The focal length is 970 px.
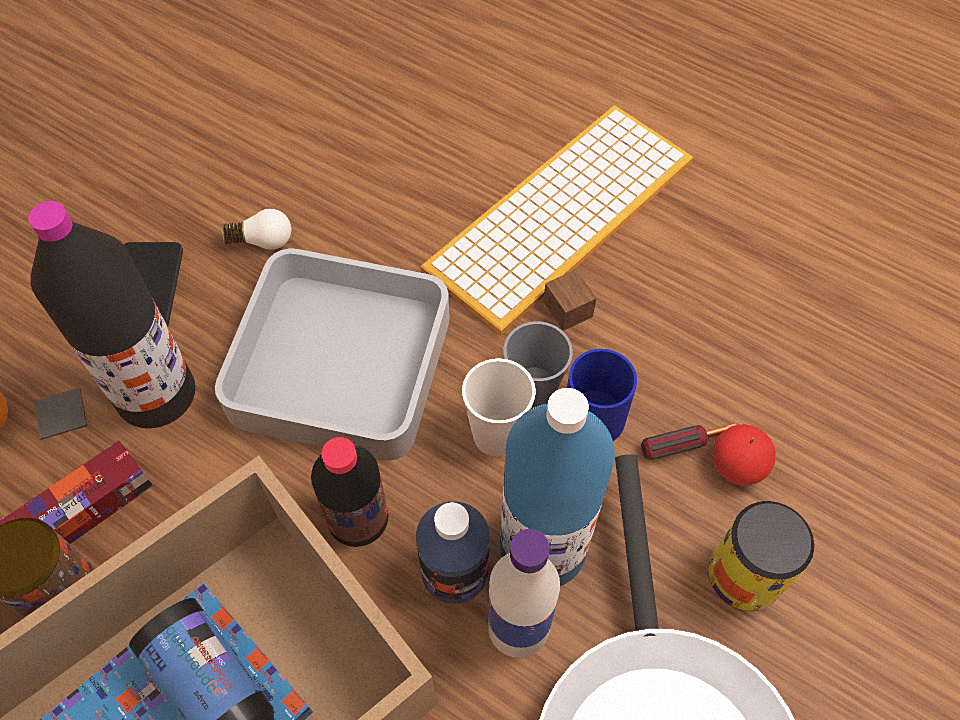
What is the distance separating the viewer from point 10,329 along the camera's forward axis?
1110 mm

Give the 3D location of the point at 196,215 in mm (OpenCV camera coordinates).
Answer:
(-349, -178, 1193)

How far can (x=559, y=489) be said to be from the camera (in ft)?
2.469

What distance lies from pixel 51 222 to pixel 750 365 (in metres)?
0.728

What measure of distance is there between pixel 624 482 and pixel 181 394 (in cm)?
47.6

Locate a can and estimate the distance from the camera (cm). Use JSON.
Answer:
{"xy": [760, 555], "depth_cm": 86.5}

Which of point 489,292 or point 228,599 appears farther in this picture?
point 489,292

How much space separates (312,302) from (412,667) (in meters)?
0.475

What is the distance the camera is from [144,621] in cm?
94.0

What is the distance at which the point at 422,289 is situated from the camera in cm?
110.5

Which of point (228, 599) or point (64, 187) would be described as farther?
point (64, 187)

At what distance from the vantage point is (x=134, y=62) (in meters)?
1.325

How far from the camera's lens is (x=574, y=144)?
1.230m

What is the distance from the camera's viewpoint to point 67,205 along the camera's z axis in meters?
1.200

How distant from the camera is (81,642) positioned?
2.946ft

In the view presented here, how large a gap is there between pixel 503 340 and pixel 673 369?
0.636ft

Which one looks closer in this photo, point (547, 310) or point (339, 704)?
point (339, 704)

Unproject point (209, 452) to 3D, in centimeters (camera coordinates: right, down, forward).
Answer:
(-28.9, 9.9, 103.4)

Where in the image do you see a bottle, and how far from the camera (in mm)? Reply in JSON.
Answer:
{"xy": [523, 596], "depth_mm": 788}
